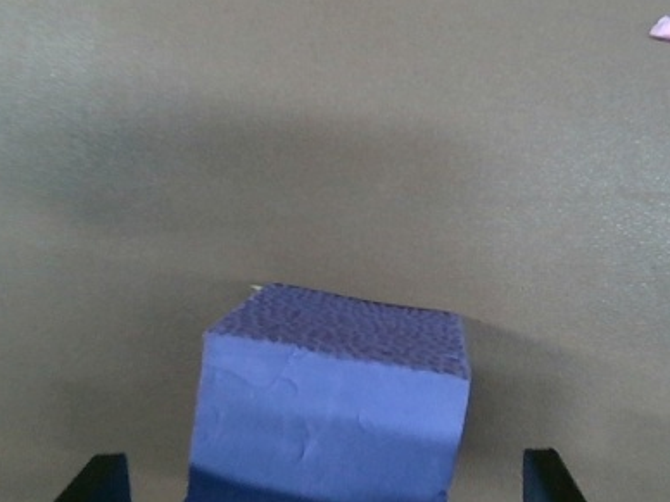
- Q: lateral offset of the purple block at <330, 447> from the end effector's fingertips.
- right: 0.2 centimetres
